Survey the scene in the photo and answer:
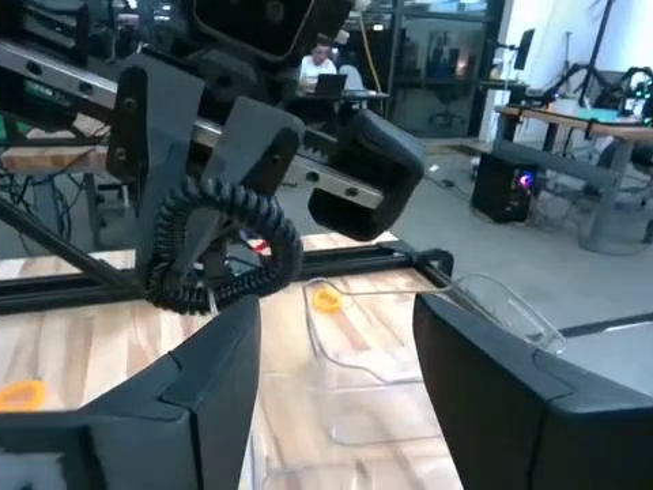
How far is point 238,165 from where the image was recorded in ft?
0.53

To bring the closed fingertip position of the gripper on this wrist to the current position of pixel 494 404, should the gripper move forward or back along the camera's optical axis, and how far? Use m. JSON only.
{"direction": "back", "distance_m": 0.034}

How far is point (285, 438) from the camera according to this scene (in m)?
0.45

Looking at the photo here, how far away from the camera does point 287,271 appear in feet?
0.48

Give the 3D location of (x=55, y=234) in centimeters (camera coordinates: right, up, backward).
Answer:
(-37.1, 1.4, -58.1)

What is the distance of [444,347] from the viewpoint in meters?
0.09

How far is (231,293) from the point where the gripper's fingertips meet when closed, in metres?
0.05

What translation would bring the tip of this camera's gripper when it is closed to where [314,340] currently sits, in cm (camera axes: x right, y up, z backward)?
(-2.1, -11.1, -48.6)

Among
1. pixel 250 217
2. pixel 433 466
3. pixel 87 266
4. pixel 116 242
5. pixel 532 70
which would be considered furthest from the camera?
pixel 532 70

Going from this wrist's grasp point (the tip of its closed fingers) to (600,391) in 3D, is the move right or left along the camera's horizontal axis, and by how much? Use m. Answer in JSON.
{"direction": "right", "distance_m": 0.034}

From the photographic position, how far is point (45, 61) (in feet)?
0.54

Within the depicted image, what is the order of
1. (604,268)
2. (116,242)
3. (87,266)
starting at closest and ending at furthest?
(87,266) → (116,242) → (604,268)

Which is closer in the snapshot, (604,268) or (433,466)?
(433,466)

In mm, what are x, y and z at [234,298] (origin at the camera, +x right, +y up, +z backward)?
(-31, -18, -149)

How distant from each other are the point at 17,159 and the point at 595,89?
3993mm

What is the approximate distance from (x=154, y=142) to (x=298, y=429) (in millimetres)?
385

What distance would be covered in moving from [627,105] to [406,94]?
2309mm

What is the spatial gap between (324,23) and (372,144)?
2.05 inches

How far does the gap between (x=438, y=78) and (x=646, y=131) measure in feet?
8.50

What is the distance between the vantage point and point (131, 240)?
2555mm

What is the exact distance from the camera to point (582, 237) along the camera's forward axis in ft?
10.92

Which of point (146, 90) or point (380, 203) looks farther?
point (380, 203)

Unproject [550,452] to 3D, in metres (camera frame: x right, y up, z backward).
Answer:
(0.031, -0.029, -0.062)

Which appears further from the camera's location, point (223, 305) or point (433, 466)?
point (433, 466)

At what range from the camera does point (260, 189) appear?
182 millimetres

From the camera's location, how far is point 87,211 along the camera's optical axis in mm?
2564

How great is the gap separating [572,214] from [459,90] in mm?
2158
